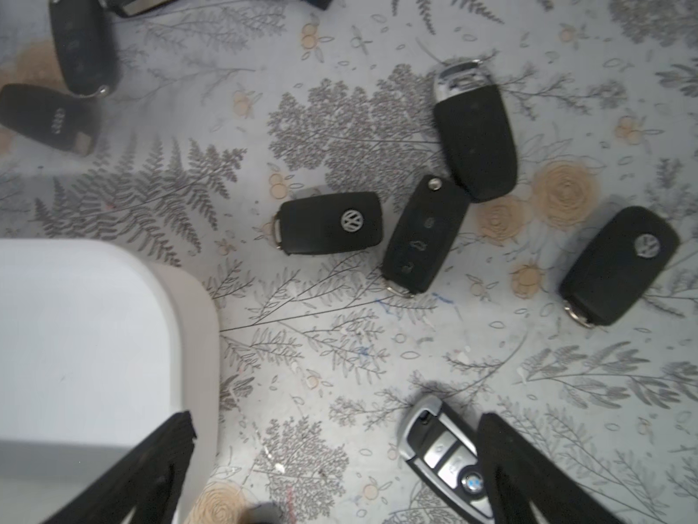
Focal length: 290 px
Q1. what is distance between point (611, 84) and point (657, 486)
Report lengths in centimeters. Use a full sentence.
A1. The 3D distance between point (611, 84) and point (657, 486) comes to 22.6 cm.

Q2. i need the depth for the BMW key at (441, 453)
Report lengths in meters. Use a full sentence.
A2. The distance from the camera to the BMW key at (441, 453) is 0.170 m.

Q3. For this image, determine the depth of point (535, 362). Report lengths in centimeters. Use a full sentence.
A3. In camera coordinates, point (535, 362) has a depth of 18.6 cm.

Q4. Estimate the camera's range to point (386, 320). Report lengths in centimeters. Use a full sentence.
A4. In camera coordinates, point (386, 320) has a depth of 19.0 cm.

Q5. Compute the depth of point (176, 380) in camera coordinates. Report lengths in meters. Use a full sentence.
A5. The camera is separated from point (176, 380) by 0.125 m.

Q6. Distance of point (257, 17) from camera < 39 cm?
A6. yes

